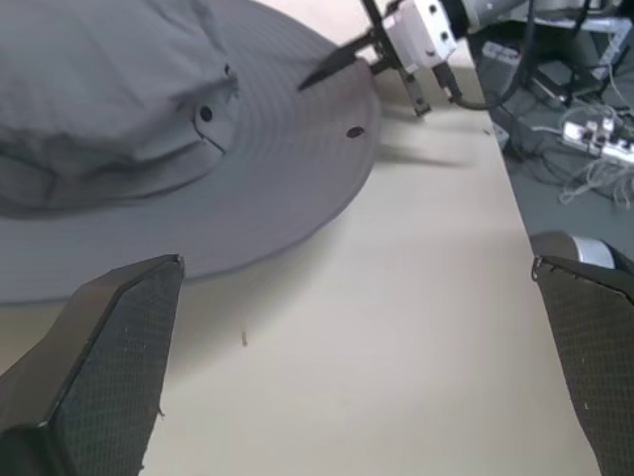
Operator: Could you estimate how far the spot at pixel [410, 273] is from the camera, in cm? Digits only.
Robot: 30.3
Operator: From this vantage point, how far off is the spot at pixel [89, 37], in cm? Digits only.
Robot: 23.1
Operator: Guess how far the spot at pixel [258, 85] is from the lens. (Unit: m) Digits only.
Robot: 0.354
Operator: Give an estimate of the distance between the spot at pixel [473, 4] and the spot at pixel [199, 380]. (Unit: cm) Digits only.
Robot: 30.4
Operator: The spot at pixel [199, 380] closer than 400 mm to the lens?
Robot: yes
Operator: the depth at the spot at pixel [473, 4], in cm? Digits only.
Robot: 35.6
